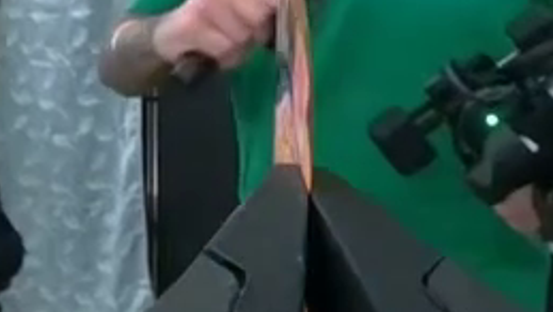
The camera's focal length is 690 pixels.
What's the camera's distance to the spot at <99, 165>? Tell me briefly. Close to 250 centimeters.
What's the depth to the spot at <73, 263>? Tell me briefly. Around 260 centimeters.
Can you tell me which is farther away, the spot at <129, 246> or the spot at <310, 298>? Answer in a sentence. The spot at <129, 246> sits farther back.
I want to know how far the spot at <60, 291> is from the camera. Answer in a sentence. The depth is 263 centimeters.
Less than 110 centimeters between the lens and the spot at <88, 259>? No
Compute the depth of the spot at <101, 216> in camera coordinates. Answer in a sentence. The spot at <101, 216> sits about 254 centimeters away.
